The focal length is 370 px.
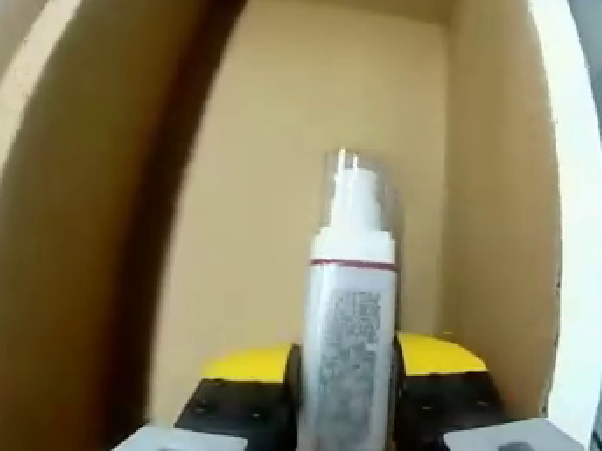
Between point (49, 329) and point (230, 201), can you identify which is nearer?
point (49, 329)

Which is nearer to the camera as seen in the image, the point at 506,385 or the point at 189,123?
the point at 506,385

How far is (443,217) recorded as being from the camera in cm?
16.7

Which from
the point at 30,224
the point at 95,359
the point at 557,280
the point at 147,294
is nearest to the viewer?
the point at 557,280

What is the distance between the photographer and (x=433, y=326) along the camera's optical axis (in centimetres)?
15.5

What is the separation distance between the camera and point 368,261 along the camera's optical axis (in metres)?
0.113

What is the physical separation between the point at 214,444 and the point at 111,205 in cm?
11.3

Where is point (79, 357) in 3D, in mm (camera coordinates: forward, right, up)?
(125, -91, -56)

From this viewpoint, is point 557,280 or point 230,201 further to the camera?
point 230,201

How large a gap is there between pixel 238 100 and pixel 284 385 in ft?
0.463

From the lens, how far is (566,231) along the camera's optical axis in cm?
7.6

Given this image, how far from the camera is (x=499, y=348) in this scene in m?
0.099

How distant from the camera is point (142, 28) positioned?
134 mm

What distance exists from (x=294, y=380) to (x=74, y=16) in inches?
5.36

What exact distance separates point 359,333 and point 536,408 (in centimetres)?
5.5

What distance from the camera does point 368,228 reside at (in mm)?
118

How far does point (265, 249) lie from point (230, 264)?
0.017 m

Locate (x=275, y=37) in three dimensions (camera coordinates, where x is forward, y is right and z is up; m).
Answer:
(0.189, -0.016, 0.105)

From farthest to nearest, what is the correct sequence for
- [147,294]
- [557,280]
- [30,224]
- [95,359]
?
1. [147,294]
2. [95,359]
3. [30,224]
4. [557,280]

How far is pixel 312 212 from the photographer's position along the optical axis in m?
0.169

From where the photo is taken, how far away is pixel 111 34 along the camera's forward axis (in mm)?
115

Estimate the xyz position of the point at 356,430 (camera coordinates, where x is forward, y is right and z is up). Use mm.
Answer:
(95, 14, -61)

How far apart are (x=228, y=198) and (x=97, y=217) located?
2.44 inches
